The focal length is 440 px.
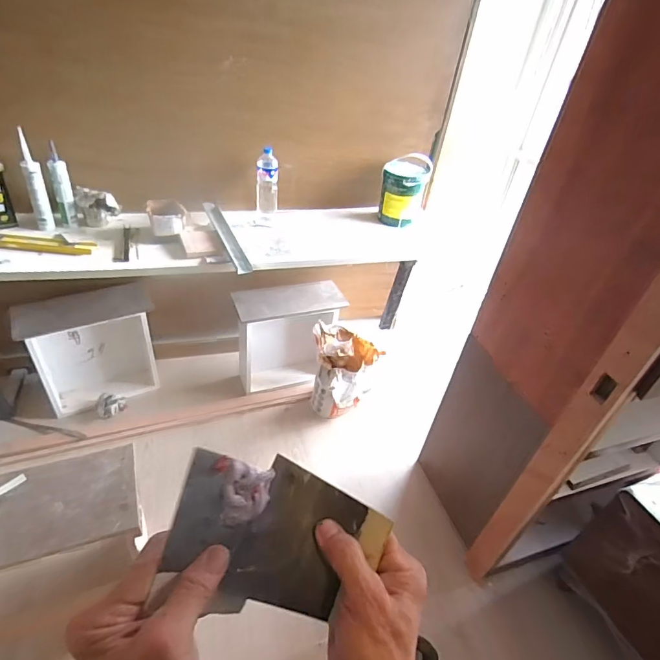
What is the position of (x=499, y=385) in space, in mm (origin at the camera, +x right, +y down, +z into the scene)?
(528, 175, 1359)

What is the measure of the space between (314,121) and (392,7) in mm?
450

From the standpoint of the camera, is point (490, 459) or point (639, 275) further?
point (490, 459)

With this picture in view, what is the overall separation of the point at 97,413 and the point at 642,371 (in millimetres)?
1917

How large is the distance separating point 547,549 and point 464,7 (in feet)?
6.293

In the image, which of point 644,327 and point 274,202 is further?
point 274,202

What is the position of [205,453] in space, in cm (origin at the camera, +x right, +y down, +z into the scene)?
(-8.1, 8.0, 28.4)

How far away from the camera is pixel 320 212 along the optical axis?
1.860m

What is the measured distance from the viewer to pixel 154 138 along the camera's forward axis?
1.683 metres

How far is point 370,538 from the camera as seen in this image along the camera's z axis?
32.2 centimetres

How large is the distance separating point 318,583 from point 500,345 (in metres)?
1.142

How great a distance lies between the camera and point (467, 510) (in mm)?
1704

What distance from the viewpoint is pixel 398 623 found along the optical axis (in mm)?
282

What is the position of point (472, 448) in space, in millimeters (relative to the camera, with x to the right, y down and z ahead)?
(507, 419, 1547)

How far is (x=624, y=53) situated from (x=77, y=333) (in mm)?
1986

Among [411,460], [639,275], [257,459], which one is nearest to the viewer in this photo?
[639,275]

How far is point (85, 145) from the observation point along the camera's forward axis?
166.5cm

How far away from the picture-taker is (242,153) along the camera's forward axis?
1.737 meters

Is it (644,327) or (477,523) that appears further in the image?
(477,523)

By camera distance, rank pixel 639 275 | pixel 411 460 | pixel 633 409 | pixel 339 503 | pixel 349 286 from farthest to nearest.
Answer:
pixel 349 286, pixel 411 460, pixel 633 409, pixel 639 275, pixel 339 503

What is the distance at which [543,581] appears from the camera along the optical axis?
1485 millimetres

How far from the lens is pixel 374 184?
1.933 metres

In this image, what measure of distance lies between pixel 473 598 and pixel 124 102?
6.963 ft
